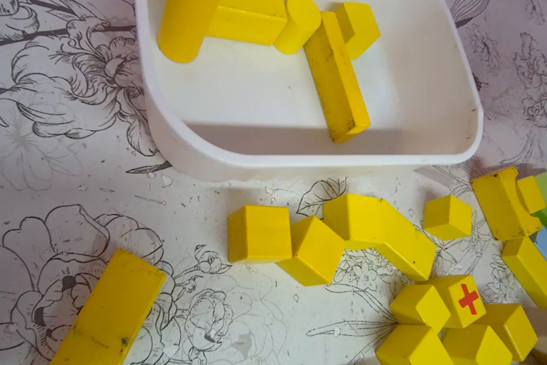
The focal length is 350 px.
Tell me the distance from the camera to the thin cylinder at (297, 24). 256 millimetres
gripper aperture needed for the long bar at (336, 76)? 31 millimetres
Distance between the thick cylinder at (192, 4) and the thin cylinder at (297, 24) please 92 millimetres
Any idea how far the long bar at (336, 76) is from the cube at (357, 28)? 52 millimetres
Quick check: how far is the brick at (248, 12) from the flat yellow plank at (90, 357)? 216 millimetres
